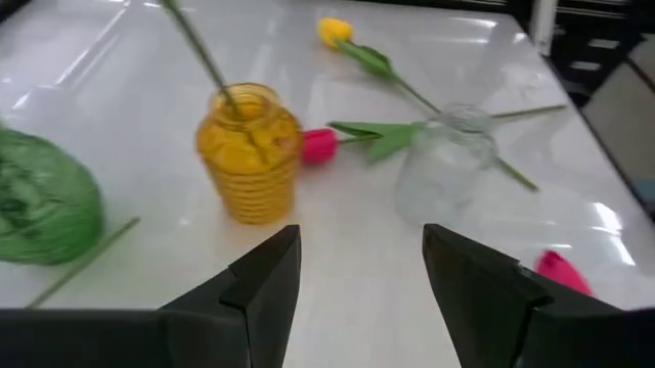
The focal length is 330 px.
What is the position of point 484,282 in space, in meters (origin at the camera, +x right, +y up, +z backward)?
(0.033, -0.020, -0.070)

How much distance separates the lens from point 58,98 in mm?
346

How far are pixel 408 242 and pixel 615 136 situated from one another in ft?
6.606

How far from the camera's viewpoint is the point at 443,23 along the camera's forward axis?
0.516 metres

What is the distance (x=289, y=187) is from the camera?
0.257 meters

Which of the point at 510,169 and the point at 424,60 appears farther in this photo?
the point at 424,60

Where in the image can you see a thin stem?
[200, 56]

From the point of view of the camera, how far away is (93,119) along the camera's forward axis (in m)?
0.332

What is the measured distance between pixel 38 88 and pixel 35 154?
22.5cm

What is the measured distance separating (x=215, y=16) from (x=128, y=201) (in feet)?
1.060

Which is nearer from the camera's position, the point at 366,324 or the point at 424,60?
the point at 366,324

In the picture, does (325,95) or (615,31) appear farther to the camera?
(615,31)

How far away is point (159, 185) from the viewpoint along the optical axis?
0.290 m

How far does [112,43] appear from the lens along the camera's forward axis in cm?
41.4

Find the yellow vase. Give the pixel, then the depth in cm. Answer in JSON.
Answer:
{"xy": [249, 153], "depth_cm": 21.4}

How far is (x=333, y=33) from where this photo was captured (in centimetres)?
42.7

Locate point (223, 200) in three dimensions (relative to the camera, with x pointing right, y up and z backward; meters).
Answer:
(-0.084, -0.011, -0.260)

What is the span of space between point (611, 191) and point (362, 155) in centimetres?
24.9

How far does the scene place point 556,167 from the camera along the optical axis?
34.0cm
